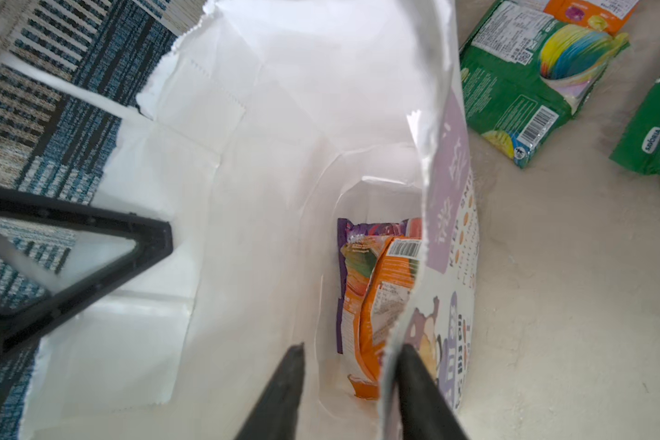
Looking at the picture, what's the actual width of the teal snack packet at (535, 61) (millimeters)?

141 millimetres.

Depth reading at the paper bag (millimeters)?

210 millimetres.

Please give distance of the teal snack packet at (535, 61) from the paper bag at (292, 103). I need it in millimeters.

256 millimetres.

